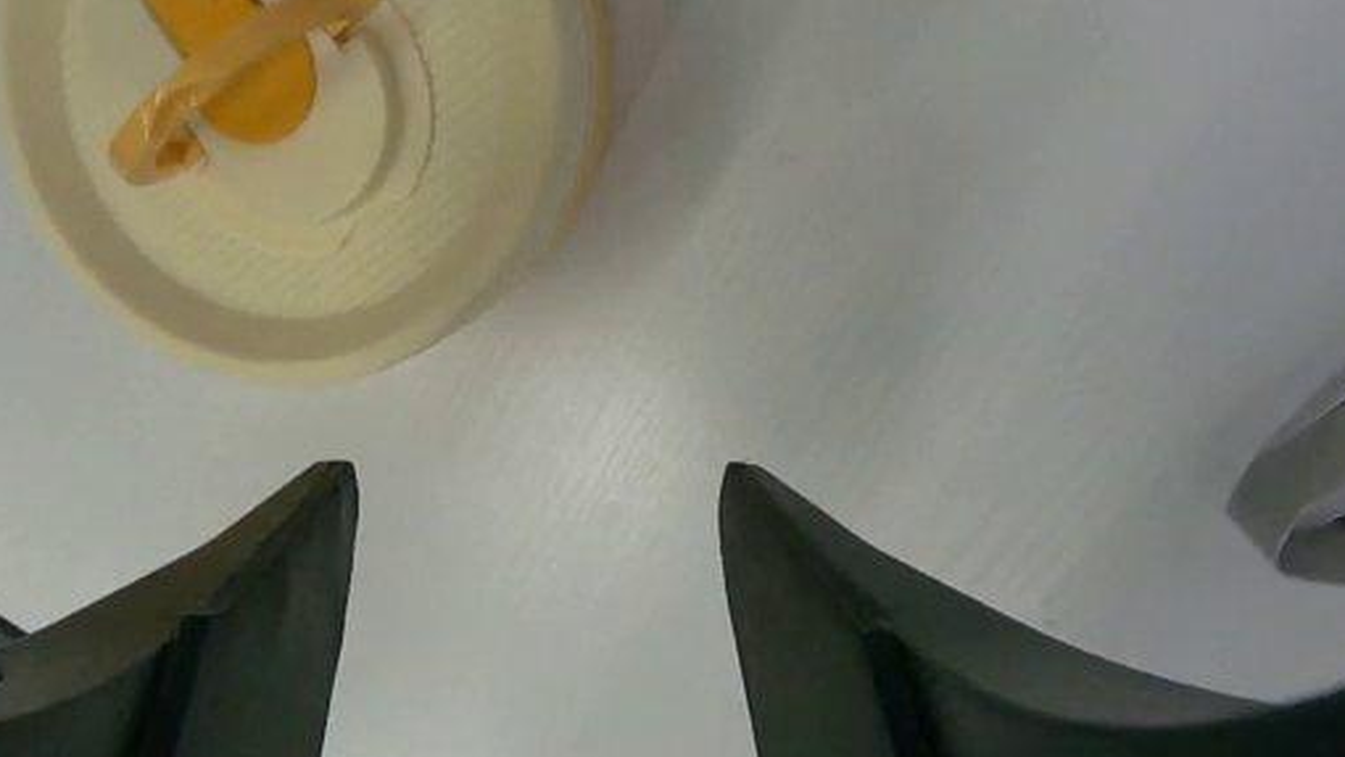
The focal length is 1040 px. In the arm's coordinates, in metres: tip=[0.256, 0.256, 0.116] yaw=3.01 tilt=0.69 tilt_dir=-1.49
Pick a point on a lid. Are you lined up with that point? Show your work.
Lid: at (299, 59)
Spot straight below the gripper: (615, 342)
Gap right in the image ≈ -0.048 m
Gap up in the image ≈ 0.062 m
Image right, in the arm's axes = (cos(yaw), sin(yaw)) = (cos(3.01), sin(3.01)) = (-0.991, 0.131)
Image up, in the arm's axes = (-sin(yaw), cos(yaw)) = (-0.131, -0.991)
Move = gap right × image right + gap up × image up = -0.048 × (-0.991, 0.131) + 0.062 × (-0.131, -0.991) = (0.039, -0.068) m
Target = tip + move = (0.256, 0.256) + (0.039, -0.068) = (0.295, 0.188) m
Length of the move = √(0.039² + (-0.068)²) = 0.078 m
Lined up (within 0.02 m)? 0.078 ≥ 0.02, so no
